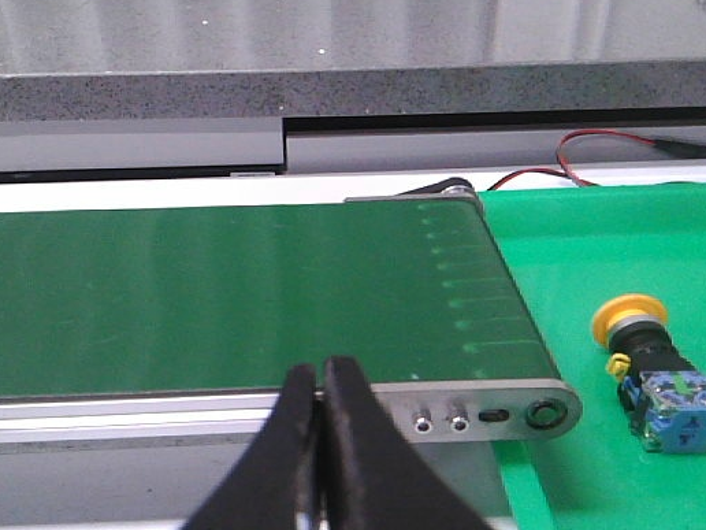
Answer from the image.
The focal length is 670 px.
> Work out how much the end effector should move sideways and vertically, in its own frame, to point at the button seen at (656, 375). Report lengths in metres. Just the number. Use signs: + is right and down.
0.148, 0.098
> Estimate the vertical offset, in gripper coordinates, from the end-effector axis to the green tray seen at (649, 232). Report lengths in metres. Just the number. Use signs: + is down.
0.094
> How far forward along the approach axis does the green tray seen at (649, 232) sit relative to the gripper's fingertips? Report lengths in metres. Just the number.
0.338
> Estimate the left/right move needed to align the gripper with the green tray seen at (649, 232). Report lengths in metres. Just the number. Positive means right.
0.223
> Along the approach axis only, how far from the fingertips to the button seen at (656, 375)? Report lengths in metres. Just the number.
0.166
